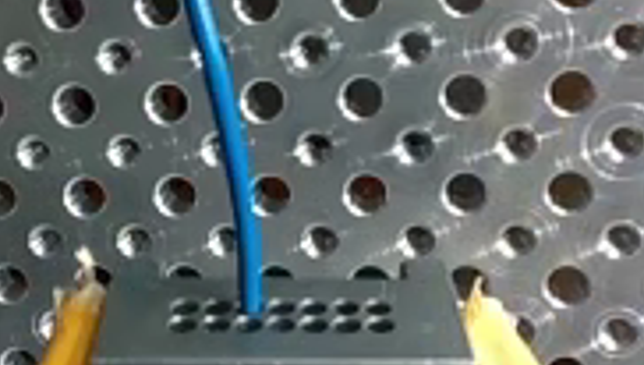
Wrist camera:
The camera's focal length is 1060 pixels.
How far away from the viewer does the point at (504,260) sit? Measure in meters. 0.220 m.
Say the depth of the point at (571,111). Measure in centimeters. 21.1 cm.
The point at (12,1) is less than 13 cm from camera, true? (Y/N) N.
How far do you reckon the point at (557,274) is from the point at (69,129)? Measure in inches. 4.2 in.
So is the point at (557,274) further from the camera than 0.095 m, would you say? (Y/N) Y.
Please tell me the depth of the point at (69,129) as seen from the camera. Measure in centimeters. 22.1 cm.
